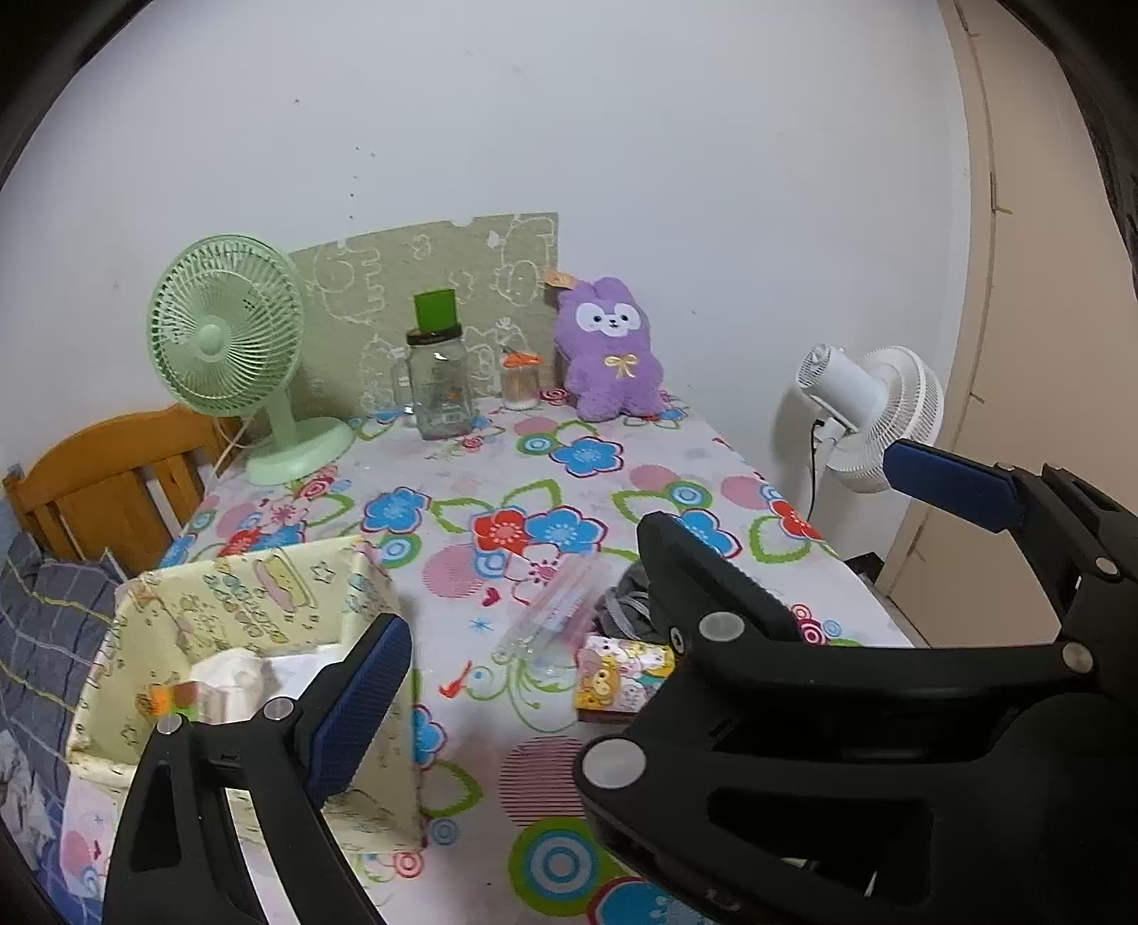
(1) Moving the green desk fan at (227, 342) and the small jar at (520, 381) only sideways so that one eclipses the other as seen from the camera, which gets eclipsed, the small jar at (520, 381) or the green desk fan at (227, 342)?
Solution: the small jar
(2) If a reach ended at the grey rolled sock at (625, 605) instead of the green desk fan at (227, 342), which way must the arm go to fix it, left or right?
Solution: left
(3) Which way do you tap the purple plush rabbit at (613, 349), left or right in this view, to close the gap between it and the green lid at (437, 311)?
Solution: left
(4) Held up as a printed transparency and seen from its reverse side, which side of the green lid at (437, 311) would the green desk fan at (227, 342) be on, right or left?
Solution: right
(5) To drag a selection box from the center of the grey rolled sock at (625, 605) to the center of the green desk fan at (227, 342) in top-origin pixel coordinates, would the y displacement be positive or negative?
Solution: negative
